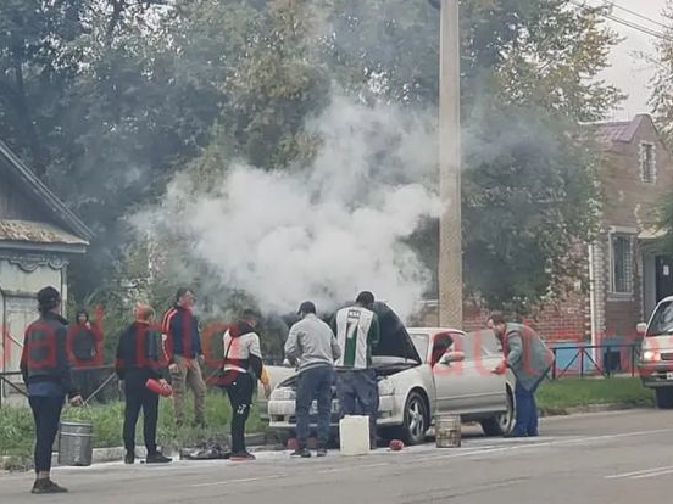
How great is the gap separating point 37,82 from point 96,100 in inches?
132

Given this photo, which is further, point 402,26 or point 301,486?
point 402,26

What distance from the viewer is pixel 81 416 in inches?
890

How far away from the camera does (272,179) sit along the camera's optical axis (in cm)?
3187

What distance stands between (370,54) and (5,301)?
345 inches

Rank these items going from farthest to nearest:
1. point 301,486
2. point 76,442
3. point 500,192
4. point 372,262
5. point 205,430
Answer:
point 500,192 > point 372,262 > point 205,430 > point 76,442 > point 301,486

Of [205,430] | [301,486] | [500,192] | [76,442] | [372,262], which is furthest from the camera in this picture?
[500,192]

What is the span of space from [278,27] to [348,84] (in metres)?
2.00

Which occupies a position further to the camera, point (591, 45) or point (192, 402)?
point (591, 45)

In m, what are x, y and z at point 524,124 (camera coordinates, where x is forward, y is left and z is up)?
(33.82, -3.60, 2.43)

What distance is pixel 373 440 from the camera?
21491mm

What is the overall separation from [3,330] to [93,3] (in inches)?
684

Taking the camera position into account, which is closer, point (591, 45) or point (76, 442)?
point (76, 442)

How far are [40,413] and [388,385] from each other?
706 centimetres

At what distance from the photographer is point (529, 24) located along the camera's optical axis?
35132mm

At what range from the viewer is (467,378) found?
23.0 m

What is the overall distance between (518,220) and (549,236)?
1.17 metres

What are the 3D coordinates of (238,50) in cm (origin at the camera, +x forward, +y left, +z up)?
(3486, 193, 398)

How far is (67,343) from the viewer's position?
15.1 m

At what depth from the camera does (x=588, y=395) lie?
32.7 m

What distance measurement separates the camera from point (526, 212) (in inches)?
1366

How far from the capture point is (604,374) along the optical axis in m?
40.7

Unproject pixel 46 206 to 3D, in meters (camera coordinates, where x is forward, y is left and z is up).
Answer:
(30.73, 5.03, 0.79)
